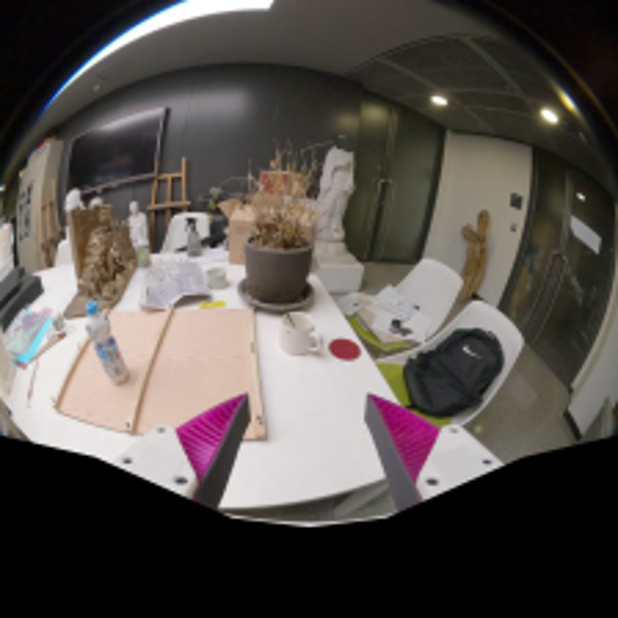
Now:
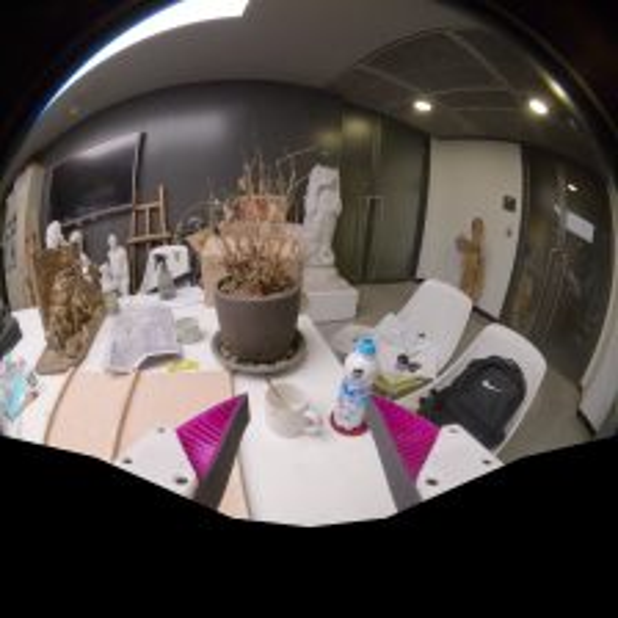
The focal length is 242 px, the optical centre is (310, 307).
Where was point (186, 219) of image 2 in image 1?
[209, 189]
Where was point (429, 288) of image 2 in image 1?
[425, 265]
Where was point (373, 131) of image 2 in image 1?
[390, 118]
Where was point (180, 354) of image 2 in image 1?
[210, 295]
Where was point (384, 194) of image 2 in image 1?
[396, 179]
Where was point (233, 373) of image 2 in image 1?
[255, 310]
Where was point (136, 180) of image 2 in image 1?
[159, 152]
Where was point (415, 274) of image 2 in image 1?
[420, 257]
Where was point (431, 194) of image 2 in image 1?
[443, 183]
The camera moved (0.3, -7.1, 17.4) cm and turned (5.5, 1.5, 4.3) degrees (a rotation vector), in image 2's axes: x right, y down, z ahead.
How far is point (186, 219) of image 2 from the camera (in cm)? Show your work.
In image 1: (209, 189)
Lens distortion: too large to triangulate
Depth by eye ≈ 216.1 cm
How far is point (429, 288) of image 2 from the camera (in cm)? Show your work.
In image 1: (425, 265)
Lens distortion: too large to triangulate
Depth by eye ≈ 127.0 cm
